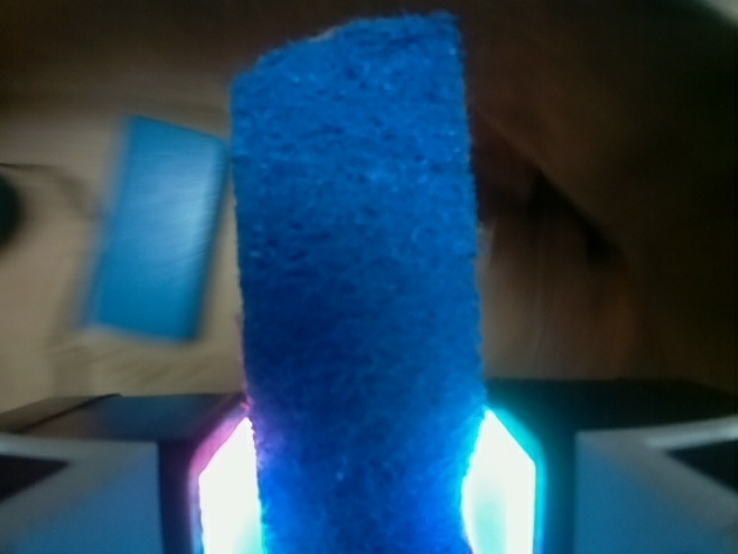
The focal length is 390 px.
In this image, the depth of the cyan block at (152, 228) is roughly 10.3 centimetres.
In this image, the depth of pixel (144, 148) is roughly 10.3 centimetres.
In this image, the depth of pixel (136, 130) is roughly 10.2 centimetres.
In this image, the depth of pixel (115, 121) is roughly 10.1 centimetres.
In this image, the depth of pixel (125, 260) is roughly 10.2 centimetres.
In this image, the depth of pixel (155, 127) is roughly 10.3 centimetres.
